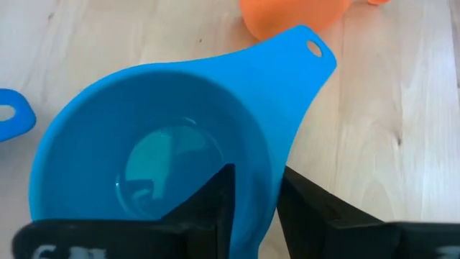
If a marble started at the handle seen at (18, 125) and rolled straight toward the right edge of the photo, would it cross the photo's centre line?

yes

From the camera's view, to catch the handle before it topples sideways into the orange cup seen at (272, 16), put the support on its right or left side?

right

Rotate this picture by 180°. Which side is the light blue cup seen at (169, 119) on relative to the orange cup seen at (272, 16), right or left?

right

